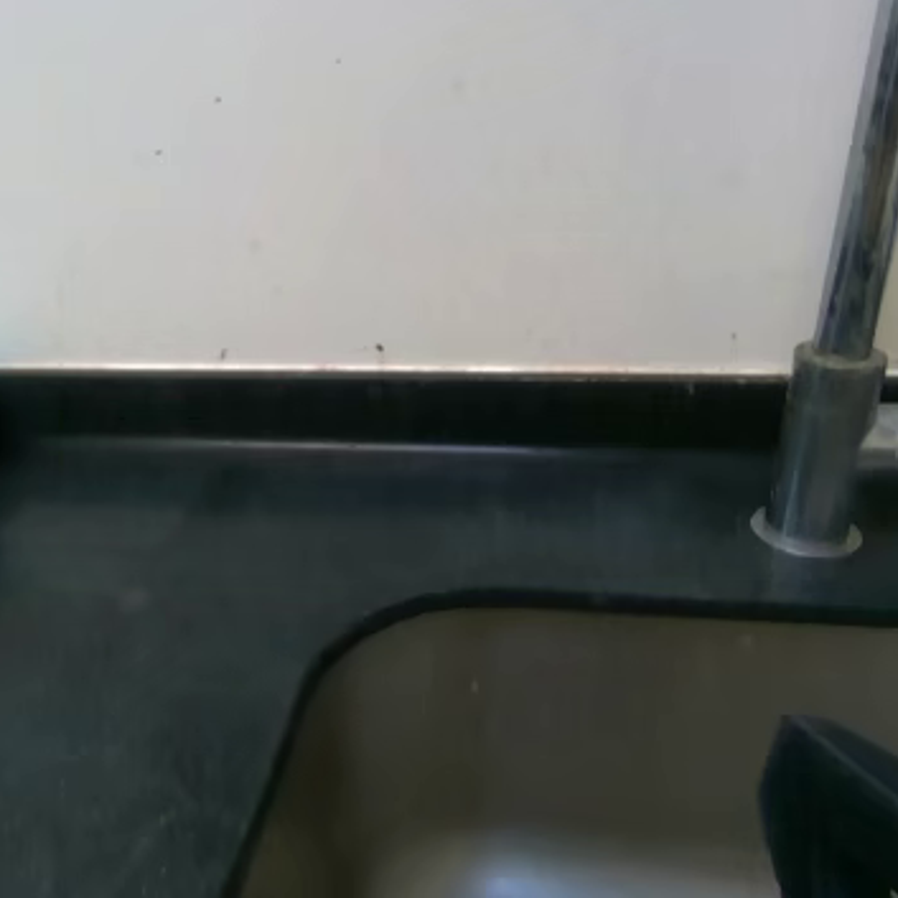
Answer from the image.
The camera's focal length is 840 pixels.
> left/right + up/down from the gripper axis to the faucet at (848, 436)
8.4 in right, 3.7 in down
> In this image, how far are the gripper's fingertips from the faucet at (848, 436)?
roughly 13.8 in
